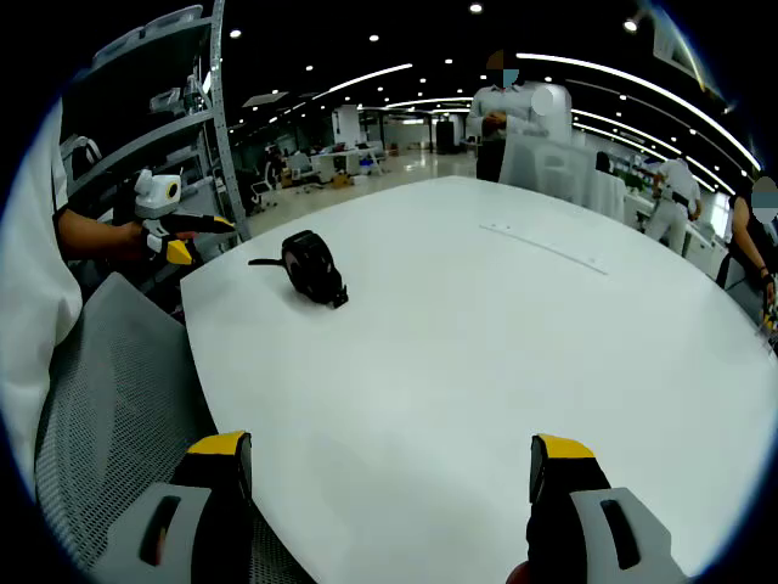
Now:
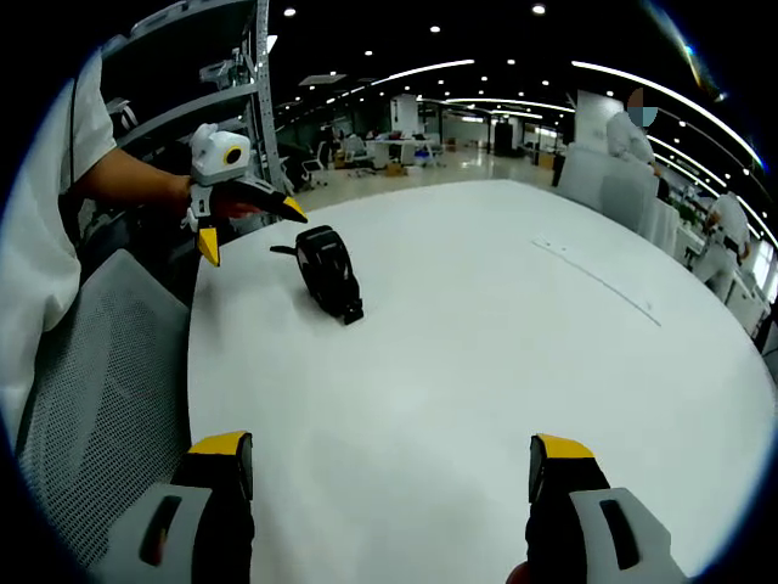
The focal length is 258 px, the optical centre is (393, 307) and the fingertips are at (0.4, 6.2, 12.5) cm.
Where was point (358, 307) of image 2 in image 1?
[343, 293]
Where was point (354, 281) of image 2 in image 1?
[336, 273]
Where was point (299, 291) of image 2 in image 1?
[286, 290]
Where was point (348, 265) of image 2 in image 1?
[330, 260]
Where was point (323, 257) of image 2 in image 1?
[311, 254]
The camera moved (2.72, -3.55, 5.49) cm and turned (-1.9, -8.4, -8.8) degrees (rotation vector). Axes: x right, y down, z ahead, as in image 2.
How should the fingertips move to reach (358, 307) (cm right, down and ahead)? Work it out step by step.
Match in image 1: (343, 293)
Lens distortion: small
Corrected for the turn = (343, 293) rotated by (1.9, 8.4, 8.8) degrees = (385, 280)
Disparity in x = 385 − 358 = 27 px
Pixels from centre = 385 − 393 = -8 px
Depth = (focal length × move right − pixels from centre × move ahead) / disparity = (258 × 2.72 − (-8) × 5.49) / 27 = (701.76 − (-43.92)) / 27 = 745.68 / 27 = 27.6 cm
Right of the camera = (x − centre x) × depth / focal length = (358 − 393) × 27.6 / 258 = -3.7 cm
Down from the camera = (y − centre y) × depth / focal length = (307 − 307) × 27.6 / 258 = 0.0 cm
Offset = (right, down, depth) − fingertips = (-3.7, 0.0, 27.6) − (0.4, 6.2, 12.5) = (-4.1, -6.2, 15.1) cm
Is that point where the fingertips would close? no
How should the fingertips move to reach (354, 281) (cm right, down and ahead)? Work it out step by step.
Match in image 1: (336, 273)
Lens distortion: small
Corrected for the turn = (336, 273) rotated by (1.9, 8.4, 8.8) degrees = (381, 260)
Disparity in x = 381 − 354 = 27 px
Pixels from centre = 381 − 393 = -12 px
Depth = (focal length × move right − pixels from centre × move ahead) / disparity = (258 × 2.72 − (-12) × 5.49) / 27 = (701.76 − (-65.88)) / 27 = 767.64 / 27 = 28.4 cm
Right of the camera = (x − centre x) × depth / focal length = (354 − 393) × 28.4 / 258 = -4.3 cm
Down from the camera = (y − centre y) × depth / focal length = (281 − 307) × 28.4 / 258 = -2.9 cm
Offset = (right, down, depth) − fingertips = (-4.3, -2.9, 28.4) − (0.4, 6.2, 12.5) = (-4.7, -9.1, 15.9) cm
Is that point where the fingertips would close? no
